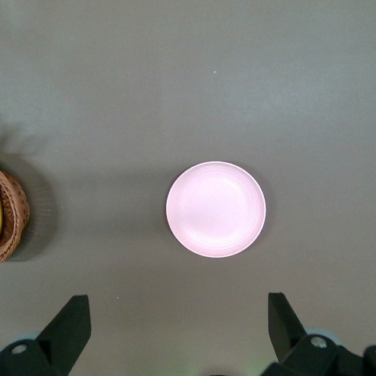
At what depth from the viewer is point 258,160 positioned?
590 mm

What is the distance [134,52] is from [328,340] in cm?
59.1

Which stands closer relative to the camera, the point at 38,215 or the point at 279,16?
the point at 279,16

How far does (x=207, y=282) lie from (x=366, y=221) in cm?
34.9

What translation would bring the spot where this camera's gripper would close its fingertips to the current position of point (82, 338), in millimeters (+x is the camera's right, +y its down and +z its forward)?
(-44, 9, -23)

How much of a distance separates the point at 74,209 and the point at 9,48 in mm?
346

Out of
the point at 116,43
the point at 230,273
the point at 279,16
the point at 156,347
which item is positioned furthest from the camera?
the point at 156,347

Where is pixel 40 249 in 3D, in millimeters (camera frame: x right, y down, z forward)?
(-332, 139, 692)

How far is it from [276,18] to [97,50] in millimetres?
341

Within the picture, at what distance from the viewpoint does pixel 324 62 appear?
0.540m

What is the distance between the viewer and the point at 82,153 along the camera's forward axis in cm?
63.5

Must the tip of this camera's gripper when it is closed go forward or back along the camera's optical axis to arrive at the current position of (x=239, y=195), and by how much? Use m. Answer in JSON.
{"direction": "forward", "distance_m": 0.432}

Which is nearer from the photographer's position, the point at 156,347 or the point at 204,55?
the point at 204,55

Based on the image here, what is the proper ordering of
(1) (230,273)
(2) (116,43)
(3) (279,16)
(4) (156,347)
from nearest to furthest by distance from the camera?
(3) (279,16) < (2) (116,43) < (1) (230,273) < (4) (156,347)

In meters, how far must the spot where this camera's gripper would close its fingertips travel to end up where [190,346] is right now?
0.610

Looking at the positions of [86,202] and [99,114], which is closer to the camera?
[99,114]

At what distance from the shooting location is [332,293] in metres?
0.623

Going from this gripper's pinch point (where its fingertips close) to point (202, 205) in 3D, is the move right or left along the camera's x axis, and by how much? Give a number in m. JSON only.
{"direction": "right", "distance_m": 0.034}

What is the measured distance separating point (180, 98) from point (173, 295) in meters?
0.421

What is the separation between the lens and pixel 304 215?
1.965 ft

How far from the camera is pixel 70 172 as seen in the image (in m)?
0.646

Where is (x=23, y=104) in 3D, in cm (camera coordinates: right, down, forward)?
(-33.6, -17.3, 63.0)

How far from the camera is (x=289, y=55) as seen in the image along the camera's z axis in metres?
0.546

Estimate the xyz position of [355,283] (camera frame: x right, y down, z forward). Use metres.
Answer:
(0.350, 0.198, 0.612)

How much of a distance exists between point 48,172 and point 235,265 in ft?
1.454

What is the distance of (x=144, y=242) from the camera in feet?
2.151

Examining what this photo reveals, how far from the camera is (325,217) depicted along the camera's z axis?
594 mm
